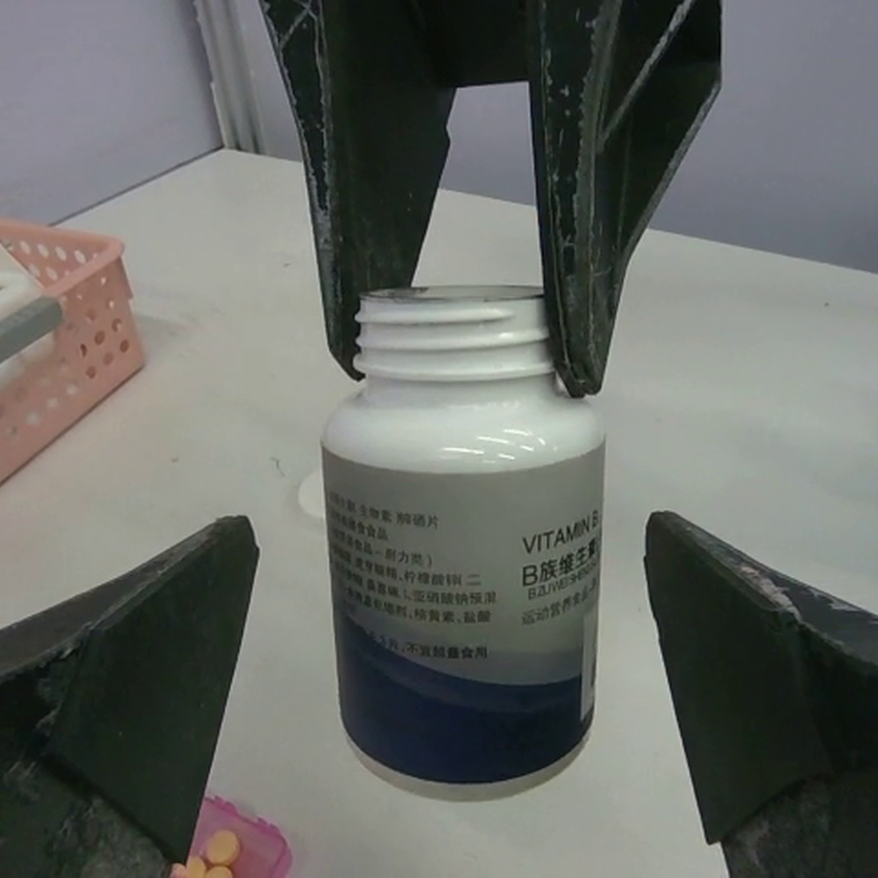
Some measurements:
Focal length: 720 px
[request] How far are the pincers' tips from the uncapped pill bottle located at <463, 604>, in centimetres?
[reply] approximately 4.4 centimetres
